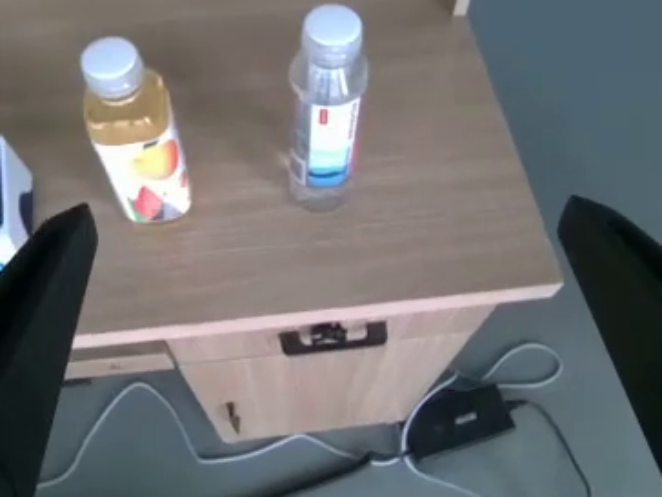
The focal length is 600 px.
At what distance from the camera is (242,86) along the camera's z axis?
60.9 cm

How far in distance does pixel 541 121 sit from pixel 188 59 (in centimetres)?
125.8

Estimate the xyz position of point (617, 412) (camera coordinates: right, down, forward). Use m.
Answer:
(0.597, 0.344, 1.291)

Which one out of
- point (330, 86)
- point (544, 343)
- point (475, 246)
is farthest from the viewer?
point (544, 343)

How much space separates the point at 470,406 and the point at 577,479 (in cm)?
25.5

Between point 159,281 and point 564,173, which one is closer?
point 159,281

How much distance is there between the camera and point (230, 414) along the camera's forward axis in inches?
32.60

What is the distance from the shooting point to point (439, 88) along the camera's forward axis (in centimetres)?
63.5

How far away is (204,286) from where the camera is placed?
50.9 centimetres

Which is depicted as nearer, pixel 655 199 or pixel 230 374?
pixel 230 374

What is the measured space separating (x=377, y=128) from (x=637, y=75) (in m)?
1.44

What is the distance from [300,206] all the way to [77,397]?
768mm

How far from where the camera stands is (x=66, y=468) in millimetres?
1030

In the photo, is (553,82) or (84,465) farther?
(553,82)

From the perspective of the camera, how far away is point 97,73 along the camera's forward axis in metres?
0.38

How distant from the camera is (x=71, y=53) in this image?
0.61 meters

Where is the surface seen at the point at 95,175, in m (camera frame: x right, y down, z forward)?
(-0.226, -0.070, 0.549)

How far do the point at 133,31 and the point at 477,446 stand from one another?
1.02 m

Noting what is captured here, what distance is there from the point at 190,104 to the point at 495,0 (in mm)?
1499

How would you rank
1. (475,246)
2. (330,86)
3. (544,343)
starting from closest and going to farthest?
(330,86), (475,246), (544,343)

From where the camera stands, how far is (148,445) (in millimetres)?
1062

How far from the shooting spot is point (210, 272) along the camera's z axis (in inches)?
20.33

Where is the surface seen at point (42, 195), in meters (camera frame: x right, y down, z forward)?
(-0.272, -0.050, 0.536)
